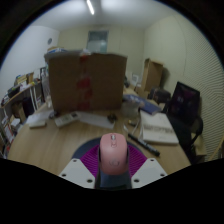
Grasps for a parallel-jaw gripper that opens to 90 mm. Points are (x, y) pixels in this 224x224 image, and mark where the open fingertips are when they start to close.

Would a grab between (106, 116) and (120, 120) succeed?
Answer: Yes

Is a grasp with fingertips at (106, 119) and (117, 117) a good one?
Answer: Yes

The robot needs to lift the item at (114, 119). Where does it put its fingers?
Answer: [[104, 116], [120, 120]]

